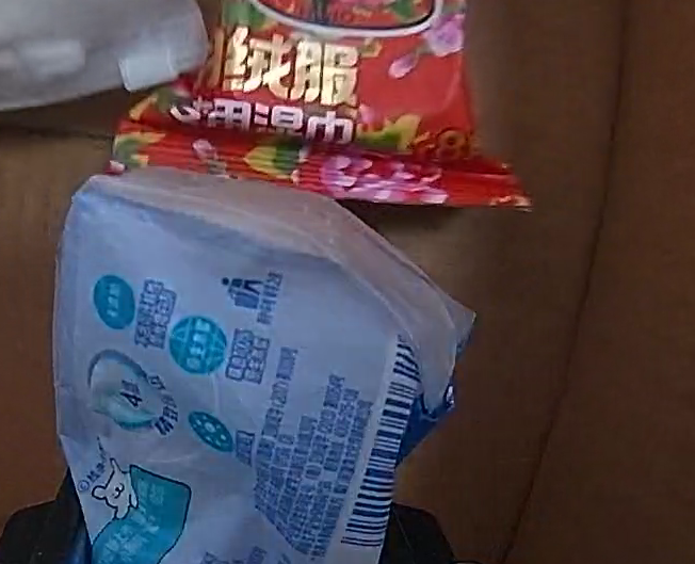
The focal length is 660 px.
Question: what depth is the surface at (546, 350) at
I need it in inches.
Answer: about 7.0 in

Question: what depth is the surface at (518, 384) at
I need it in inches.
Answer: about 7.1 in

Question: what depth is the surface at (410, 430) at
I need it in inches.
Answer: about 3.2 in

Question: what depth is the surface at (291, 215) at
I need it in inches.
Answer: about 3.3 in

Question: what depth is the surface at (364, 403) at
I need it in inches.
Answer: about 3.1 in

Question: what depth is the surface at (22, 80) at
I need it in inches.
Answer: about 5.0 in

